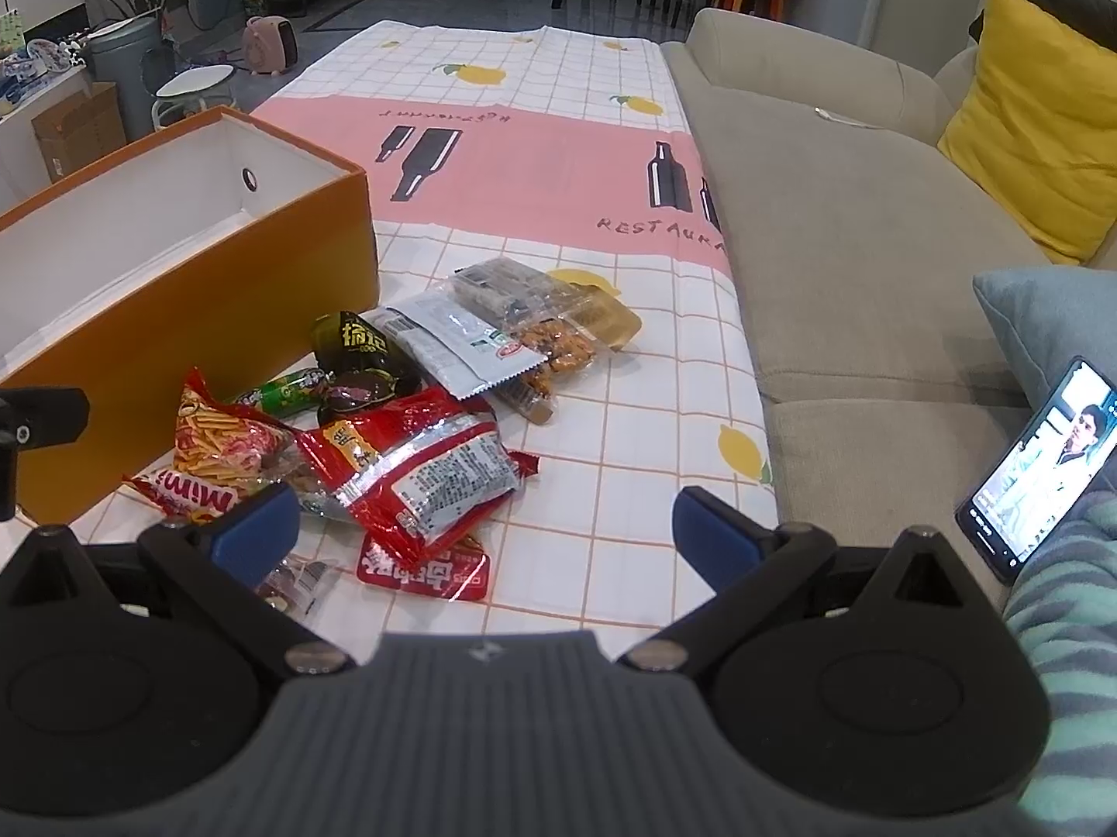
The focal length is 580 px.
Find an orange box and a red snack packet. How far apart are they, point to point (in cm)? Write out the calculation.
Orange box: at (137, 236), depth ≈ 44.0 cm
Red snack packet: at (417, 467), depth ≈ 27.4 cm
Gap in the image plane ≈ 31.8 cm
Depth gap = 44.0 - 27.4 = 16.6 cm
Total distance = √(gap in the image plane² + depth gap²) = √(31.8² + 16.6²) = 35.9 cm
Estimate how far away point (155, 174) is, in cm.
42.4
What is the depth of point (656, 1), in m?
3.271
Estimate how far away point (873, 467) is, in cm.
34.3
